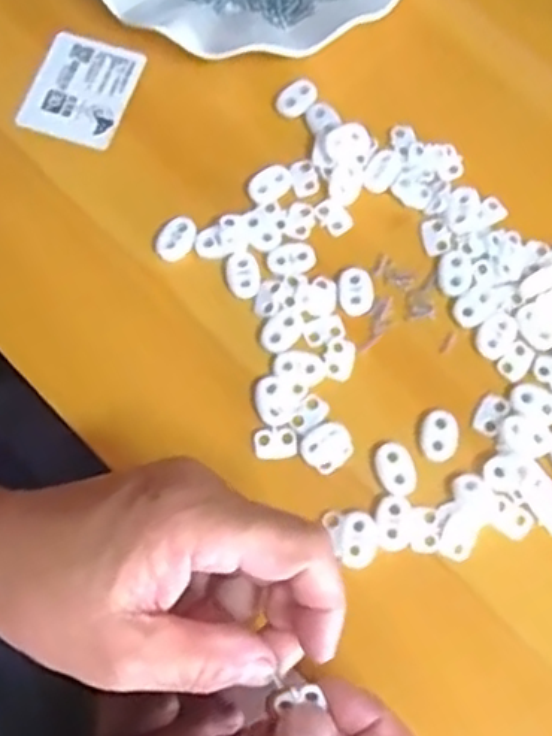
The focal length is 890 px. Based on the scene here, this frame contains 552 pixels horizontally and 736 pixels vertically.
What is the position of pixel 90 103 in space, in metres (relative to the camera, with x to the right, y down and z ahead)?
(-0.094, -0.133, 0.446)

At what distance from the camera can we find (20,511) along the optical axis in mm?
304

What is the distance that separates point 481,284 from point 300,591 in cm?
18.4

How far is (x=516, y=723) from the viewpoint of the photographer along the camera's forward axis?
377mm

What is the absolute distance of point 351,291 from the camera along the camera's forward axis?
1.357 feet

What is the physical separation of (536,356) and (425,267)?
0.211ft

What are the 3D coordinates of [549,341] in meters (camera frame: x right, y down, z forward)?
(0.123, -0.012, 0.409)

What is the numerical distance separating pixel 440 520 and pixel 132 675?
6.04 inches

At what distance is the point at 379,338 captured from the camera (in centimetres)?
40.9

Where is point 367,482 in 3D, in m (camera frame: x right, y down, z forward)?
(0.039, 0.050, 0.385)

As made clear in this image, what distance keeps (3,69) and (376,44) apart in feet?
0.655

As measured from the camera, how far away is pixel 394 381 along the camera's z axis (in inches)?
15.85

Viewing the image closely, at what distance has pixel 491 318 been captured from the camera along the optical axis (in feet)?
1.350

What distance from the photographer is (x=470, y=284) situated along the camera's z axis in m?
0.416

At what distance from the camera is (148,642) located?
11.47 inches

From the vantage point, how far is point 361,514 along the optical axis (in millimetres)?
380
